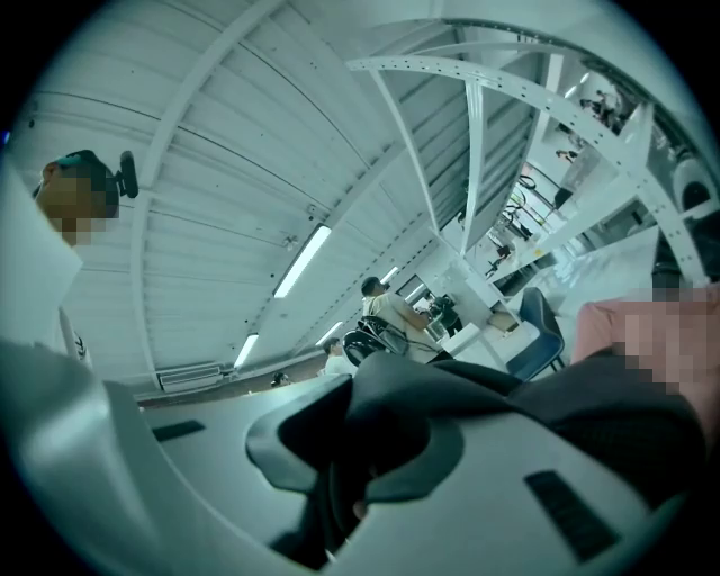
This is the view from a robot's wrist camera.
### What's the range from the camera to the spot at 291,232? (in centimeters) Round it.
202 cm

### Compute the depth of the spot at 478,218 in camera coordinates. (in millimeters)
1056 mm

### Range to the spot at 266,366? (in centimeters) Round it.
422 cm

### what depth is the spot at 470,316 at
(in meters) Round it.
4.06 m

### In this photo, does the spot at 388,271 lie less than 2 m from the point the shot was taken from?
no

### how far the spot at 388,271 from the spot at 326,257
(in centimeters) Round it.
196 cm

